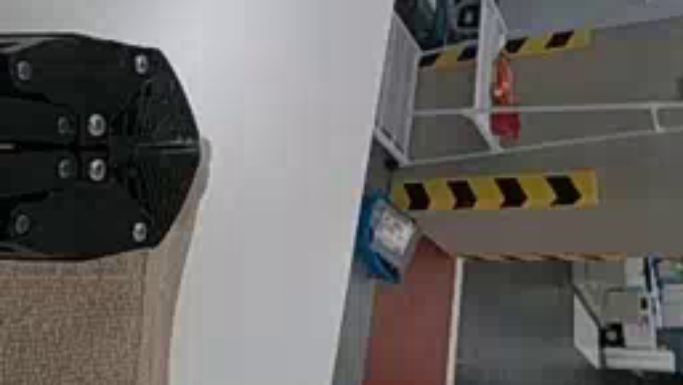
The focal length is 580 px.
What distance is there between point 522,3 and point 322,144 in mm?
2258

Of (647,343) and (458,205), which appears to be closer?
(458,205)

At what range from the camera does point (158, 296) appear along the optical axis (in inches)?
10.48

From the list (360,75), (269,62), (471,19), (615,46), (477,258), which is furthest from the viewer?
(477,258)

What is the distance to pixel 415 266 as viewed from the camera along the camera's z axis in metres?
2.601

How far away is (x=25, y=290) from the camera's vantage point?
0.221 m

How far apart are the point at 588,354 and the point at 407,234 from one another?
18.443 feet

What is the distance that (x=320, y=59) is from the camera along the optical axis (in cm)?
42.1

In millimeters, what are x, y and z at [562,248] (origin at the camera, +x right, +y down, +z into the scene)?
(971, 245, 2487)

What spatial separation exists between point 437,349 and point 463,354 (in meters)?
0.420

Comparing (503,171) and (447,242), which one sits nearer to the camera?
(503,171)

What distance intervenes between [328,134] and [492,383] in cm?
344.3

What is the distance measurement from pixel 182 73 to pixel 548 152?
1921mm

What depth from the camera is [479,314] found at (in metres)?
3.397

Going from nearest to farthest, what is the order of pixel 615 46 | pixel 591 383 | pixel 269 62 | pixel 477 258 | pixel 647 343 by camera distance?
pixel 269 62, pixel 615 46, pixel 477 258, pixel 591 383, pixel 647 343

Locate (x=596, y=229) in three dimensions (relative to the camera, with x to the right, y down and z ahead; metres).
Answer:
(1.007, 0.147, 2.212)

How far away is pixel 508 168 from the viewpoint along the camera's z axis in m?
2.082

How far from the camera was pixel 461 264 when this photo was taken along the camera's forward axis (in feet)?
10.257

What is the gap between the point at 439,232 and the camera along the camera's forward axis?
253.5 centimetres

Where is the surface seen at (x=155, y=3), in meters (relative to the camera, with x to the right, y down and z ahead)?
(-0.093, -0.095, 0.291)

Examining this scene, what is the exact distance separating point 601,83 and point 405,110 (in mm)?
763

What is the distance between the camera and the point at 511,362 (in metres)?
3.885
